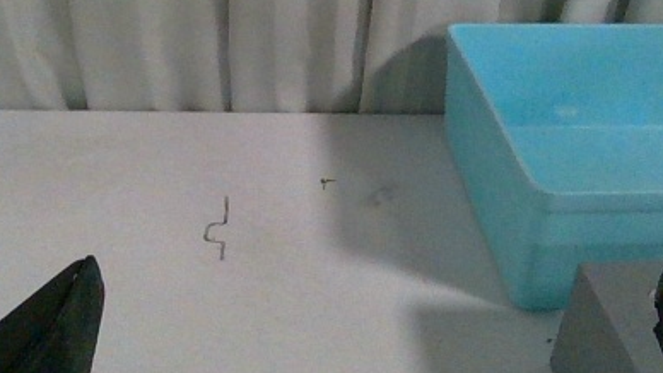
1. how should the end effector move to reach the gray cube, relative to itself
[A] 139 millimeters left, then 214 millimeters down, then 161 millimeters forward
[B] 139 millimeters left, then 214 millimeters up, then 161 millimeters forward
[C] 139 millimeters right, then 214 millimeters down, then 161 millimeters forward
[D] 139 millimeters right, then 214 millimeters up, then 161 millimeters forward
C
